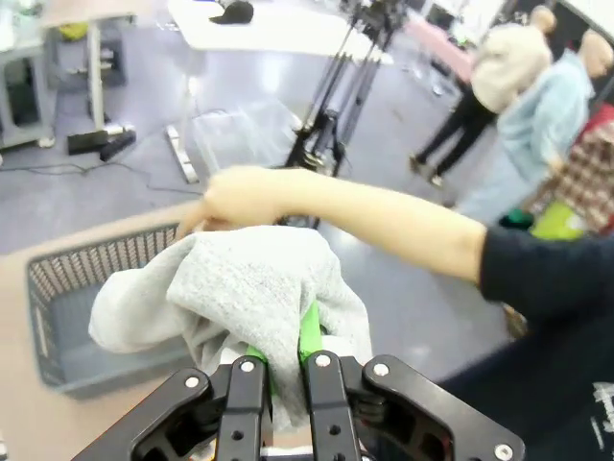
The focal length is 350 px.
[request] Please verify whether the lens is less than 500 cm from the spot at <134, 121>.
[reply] Yes
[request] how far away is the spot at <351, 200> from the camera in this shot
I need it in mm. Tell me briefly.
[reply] Seen from the camera, the spot at <351, 200> lies at a depth of 390 mm.
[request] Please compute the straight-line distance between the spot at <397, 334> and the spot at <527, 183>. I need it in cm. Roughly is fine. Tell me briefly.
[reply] The distance separating the spot at <397, 334> and the spot at <527, 183> is roughly 103 cm.
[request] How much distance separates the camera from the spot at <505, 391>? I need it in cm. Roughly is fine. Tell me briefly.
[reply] The distance from the camera to the spot at <505, 391> is 43 cm.
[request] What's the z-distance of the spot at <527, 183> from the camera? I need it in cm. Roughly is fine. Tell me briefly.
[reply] Seen from the camera, the spot at <527, 183> lies at a depth of 146 cm.
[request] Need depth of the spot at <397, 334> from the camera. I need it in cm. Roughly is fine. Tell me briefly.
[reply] Measured from the camera, the spot at <397, 334> is 179 cm away.
